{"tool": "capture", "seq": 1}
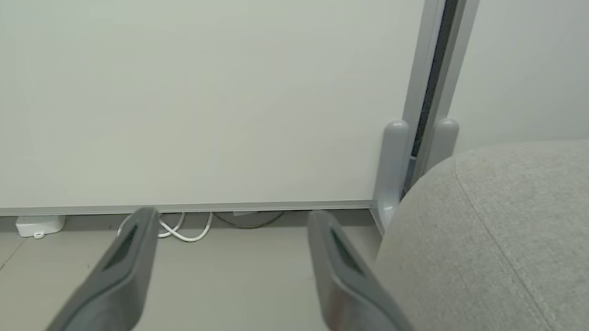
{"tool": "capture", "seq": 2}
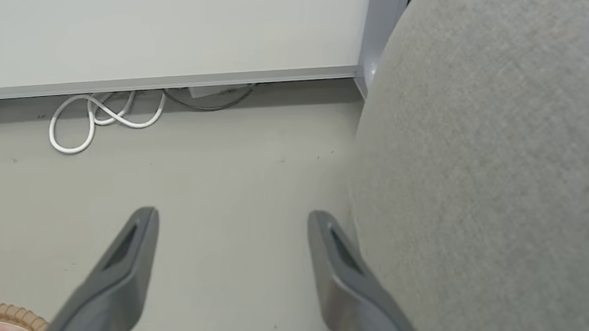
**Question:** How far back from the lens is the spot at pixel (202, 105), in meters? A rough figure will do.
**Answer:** 0.67 meters

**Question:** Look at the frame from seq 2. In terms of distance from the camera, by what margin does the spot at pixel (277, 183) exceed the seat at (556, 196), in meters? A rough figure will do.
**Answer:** 0.42 meters

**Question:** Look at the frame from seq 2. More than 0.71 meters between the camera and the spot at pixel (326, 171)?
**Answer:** no

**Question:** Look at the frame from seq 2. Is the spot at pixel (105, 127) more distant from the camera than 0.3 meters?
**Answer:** yes

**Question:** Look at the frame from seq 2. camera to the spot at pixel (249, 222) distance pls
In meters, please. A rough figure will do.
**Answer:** 0.49 meters

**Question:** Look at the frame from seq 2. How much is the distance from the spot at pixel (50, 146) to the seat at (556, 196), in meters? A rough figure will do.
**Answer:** 0.66 meters

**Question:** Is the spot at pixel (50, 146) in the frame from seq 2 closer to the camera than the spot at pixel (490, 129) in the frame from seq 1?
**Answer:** yes

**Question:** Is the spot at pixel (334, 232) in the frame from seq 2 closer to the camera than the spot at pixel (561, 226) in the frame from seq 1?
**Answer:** yes

